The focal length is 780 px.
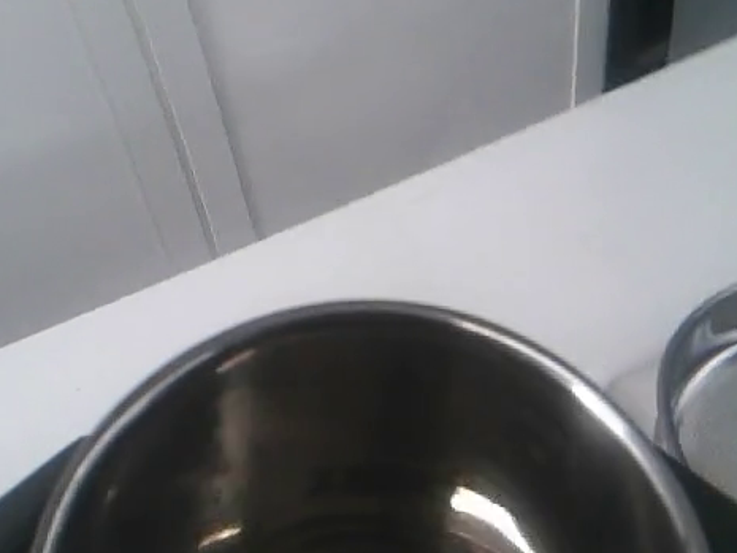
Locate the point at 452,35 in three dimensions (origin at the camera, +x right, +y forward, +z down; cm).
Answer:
(11.5, 108.3, -33.1)

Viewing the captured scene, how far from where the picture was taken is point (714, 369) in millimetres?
404

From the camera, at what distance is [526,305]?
0.477m

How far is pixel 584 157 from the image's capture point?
581 millimetres

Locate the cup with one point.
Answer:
[365,539]

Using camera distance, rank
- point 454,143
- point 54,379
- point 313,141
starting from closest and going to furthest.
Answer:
point 54,379, point 313,141, point 454,143

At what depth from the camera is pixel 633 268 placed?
19.18 inches

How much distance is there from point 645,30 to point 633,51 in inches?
1.58

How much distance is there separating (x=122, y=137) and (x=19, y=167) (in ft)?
0.396

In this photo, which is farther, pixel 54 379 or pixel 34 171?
pixel 34 171

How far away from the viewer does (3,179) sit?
0.885 m

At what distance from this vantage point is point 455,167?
1.955ft

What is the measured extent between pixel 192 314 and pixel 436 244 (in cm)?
17.0

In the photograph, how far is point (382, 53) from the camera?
1046 mm

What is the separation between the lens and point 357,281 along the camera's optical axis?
51.4cm

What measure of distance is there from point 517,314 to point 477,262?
0.178ft

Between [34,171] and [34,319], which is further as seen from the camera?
[34,319]

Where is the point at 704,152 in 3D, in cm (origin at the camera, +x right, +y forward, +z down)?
(23.8, 56.5, -8.7)
